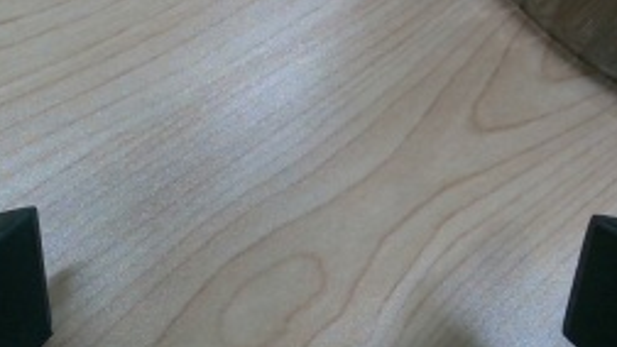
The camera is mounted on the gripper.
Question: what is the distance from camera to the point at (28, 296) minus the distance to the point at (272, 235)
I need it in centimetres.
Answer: About -3.4 cm

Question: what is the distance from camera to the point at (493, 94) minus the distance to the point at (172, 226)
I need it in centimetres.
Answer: About 3.5 cm

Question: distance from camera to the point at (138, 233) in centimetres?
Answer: About 10.1 cm

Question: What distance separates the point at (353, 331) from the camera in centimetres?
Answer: About 10.2 cm

